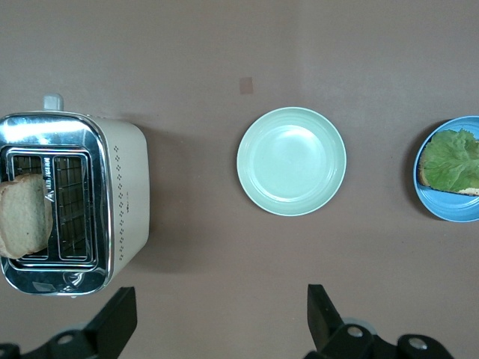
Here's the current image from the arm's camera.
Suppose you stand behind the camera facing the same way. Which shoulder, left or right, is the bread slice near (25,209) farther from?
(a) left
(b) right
b
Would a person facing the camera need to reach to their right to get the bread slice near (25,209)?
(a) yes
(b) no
a
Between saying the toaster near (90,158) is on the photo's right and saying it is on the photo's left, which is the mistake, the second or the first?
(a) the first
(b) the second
a
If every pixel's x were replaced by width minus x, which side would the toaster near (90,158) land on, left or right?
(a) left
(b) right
b
